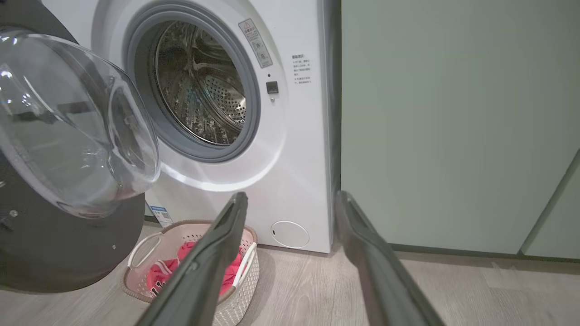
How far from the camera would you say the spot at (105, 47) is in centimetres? Around 48.3 cm.
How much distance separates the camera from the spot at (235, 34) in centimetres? Around 40.4 cm.
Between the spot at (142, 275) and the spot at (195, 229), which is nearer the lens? The spot at (142, 275).
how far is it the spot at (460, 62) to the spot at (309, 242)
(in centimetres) Around 52.1 cm.
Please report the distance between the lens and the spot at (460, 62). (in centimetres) Around 33.9 cm.
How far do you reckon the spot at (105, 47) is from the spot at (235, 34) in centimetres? Around 33.1 cm.
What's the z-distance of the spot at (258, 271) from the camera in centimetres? Around 59.8 cm.
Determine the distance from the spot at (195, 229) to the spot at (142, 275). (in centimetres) Around 16.8 cm.
